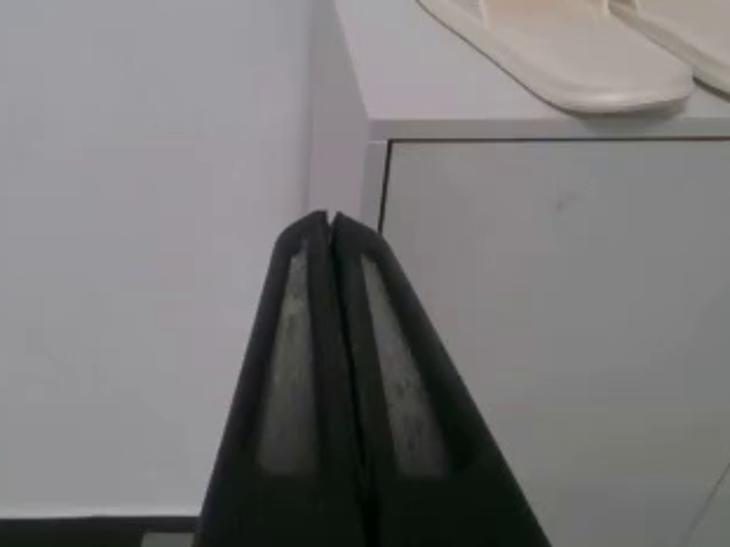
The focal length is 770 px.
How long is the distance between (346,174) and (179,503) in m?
0.727

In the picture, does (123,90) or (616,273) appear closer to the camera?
(616,273)

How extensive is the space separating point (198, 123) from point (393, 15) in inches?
10.54

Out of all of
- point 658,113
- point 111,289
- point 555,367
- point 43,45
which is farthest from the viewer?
point 111,289

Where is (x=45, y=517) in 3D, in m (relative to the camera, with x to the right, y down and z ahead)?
(-0.427, 0.327, 0.971)

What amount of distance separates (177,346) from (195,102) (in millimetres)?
291

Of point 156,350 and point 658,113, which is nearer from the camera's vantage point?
point 658,113

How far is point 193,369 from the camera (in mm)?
854

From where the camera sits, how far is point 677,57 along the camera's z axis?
40.2cm

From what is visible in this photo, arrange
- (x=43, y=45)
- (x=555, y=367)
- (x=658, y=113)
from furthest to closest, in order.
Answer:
(x=43, y=45) > (x=555, y=367) > (x=658, y=113)

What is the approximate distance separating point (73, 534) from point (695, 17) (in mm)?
939

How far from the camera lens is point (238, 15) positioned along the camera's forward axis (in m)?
0.631

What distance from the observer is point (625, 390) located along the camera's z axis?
1.681ft

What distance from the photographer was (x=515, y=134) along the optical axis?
375mm

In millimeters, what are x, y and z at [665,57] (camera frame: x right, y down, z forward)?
(147, -108, 401)

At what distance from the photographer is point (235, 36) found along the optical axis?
2.100 feet

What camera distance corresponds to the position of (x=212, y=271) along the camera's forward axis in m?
0.775

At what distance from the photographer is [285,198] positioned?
2.420 ft

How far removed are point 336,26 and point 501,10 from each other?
3.77 inches

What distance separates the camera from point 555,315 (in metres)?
0.457

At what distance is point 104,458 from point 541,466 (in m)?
0.597

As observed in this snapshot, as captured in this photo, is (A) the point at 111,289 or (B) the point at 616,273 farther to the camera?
(A) the point at 111,289

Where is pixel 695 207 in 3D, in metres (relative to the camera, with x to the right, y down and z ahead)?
(0.171, -0.035, 0.425)
